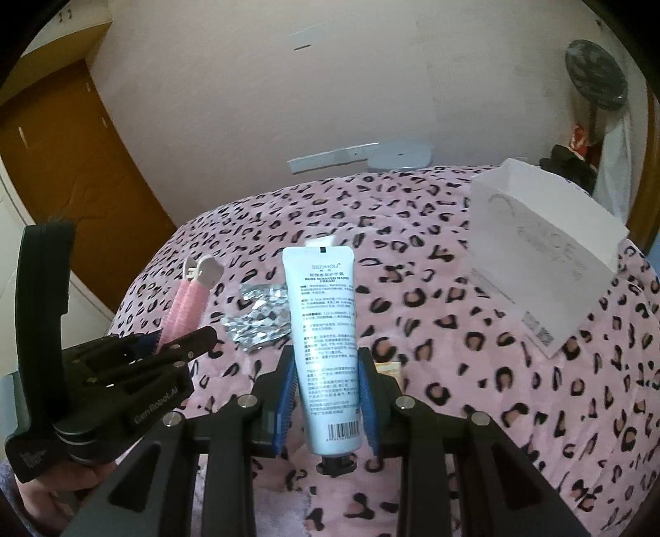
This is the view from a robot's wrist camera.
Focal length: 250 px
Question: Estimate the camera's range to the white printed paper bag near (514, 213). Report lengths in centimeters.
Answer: From the lens, the white printed paper bag near (514, 213) is about 20.6 cm away.

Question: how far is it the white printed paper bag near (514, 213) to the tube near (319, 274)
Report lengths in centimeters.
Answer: distance from the white printed paper bag near (514, 213) to the tube near (319, 274) is roughly 23.2 cm

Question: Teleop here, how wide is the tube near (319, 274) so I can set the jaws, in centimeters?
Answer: The true width of the tube near (319, 274) is 2.6 cm.

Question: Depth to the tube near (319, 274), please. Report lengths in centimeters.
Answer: The range from the camera to the tube near (319, 274) is 12.0 cm.

